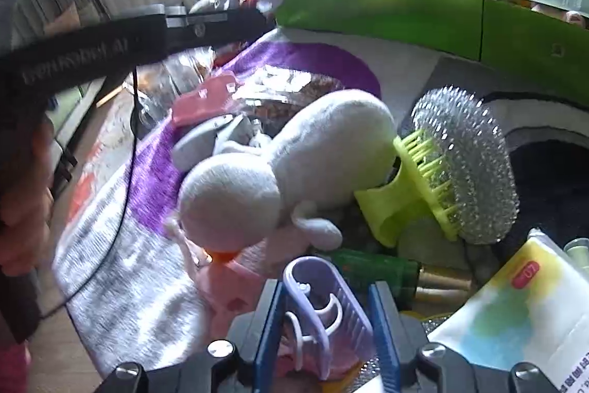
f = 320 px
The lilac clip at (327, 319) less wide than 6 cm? yes
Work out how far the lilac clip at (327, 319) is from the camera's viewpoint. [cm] 11.4
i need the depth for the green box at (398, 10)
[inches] 10.1
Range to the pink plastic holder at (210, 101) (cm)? 26.3
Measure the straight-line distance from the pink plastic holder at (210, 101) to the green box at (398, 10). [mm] 199
